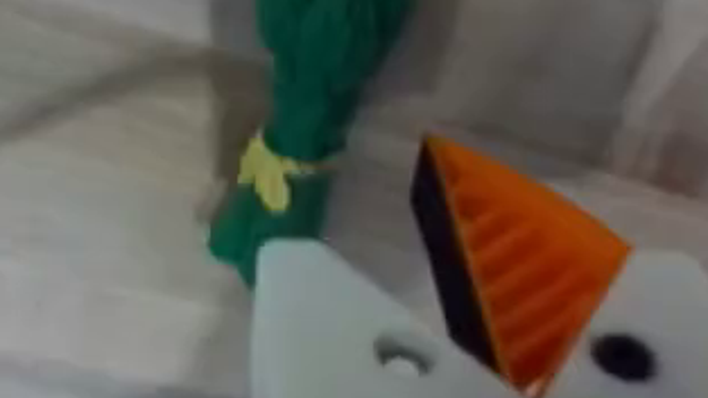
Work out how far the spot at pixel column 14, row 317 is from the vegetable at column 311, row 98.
Approx. 11.5 cm.
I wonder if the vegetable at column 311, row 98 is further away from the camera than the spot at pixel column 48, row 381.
Nope.
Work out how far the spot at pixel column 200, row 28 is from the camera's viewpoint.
Approx. 19.4 cm.
